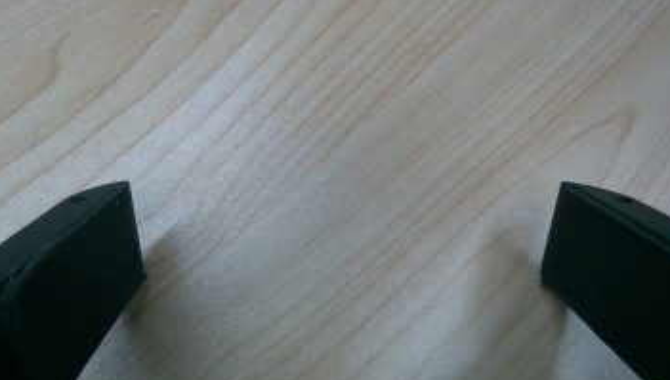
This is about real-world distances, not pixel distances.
[INFO] spatial distance pixel (79, 184) to pixel (434, 367): 9.6 centimeters
[INFO] pixel (426, 96) distance from viewpoint: 11.8 centimeters
[INFO] pixel (478, 235) depth from viewpoint: 10.2 centimeters
